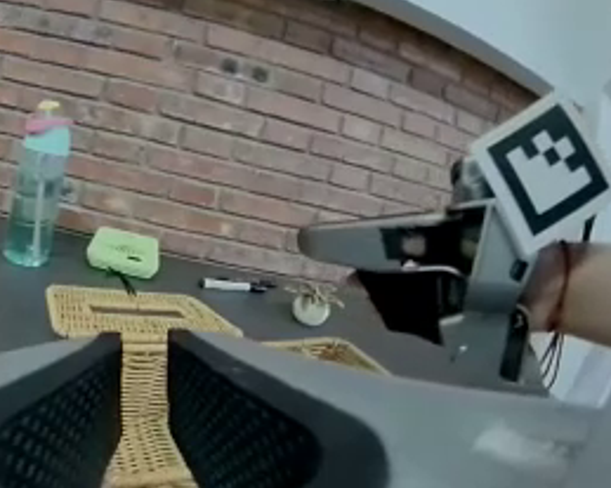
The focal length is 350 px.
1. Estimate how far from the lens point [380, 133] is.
approx. 93 cm
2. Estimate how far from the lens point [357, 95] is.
approx. 87 cm
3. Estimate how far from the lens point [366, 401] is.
approx. 8 cm
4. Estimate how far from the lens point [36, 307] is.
approx. 39 cm
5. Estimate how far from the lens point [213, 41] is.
approx. 68 cm
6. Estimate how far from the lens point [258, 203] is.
approx. 84 cm
